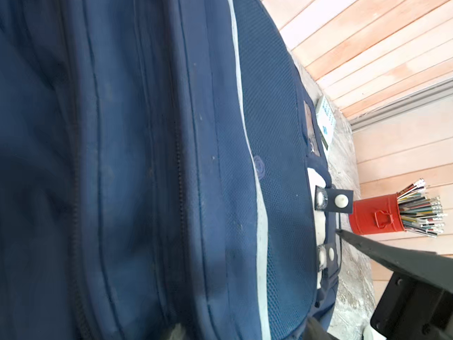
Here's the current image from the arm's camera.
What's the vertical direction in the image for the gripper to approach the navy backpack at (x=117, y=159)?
Up
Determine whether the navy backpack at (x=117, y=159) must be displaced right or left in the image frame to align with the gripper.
Right
